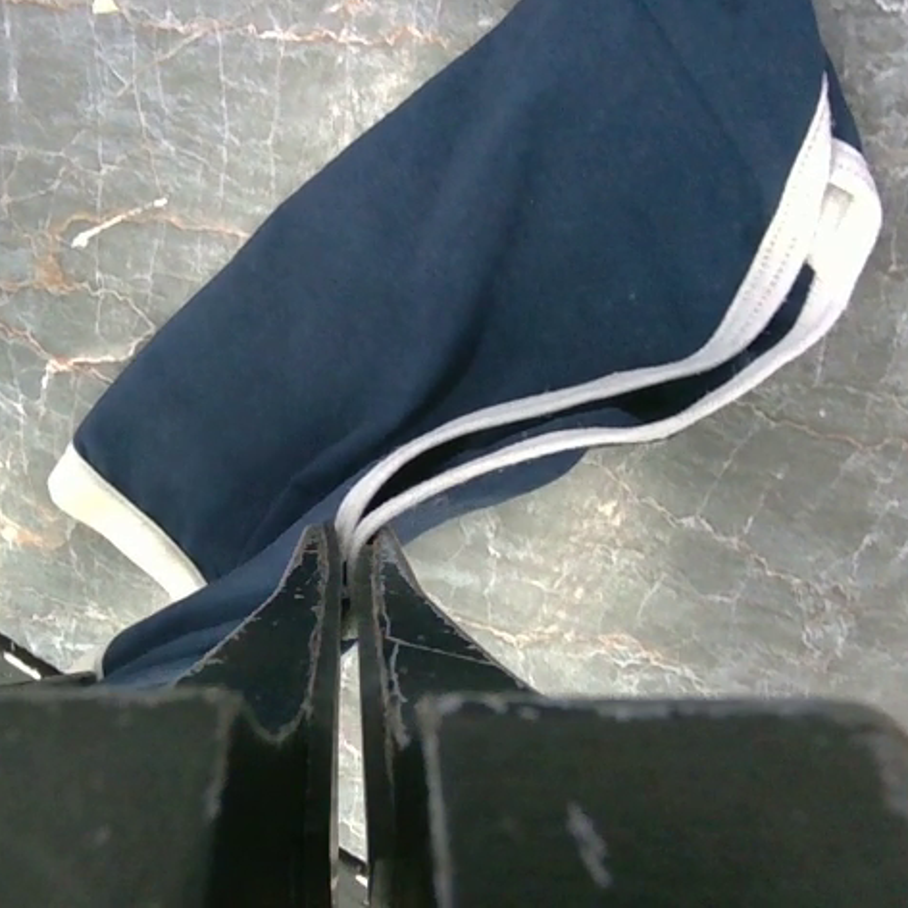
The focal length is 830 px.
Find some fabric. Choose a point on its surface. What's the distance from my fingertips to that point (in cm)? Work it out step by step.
Where the fingertips would meet: at (354, 543), depth ≈ 15.0 cm
Fabric: at (574, 249), depth ≈ 18.4 cm
Ahead = object depth - fingertip depth = 18.4 - 15.0 = 3.4 cm
Right of the fingertips ≈ 4.8 cm
Down from the fingertips ≈ -6.1 cm
Straight-line distance = sqrt(ahead^2 + right^2 + down^2) = sqrt(3.4^2 + 4.8^2 + (-6.1)^2) = 8.5 cm
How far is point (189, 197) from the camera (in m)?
0.22
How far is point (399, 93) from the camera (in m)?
0.19
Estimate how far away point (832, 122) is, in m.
0.16
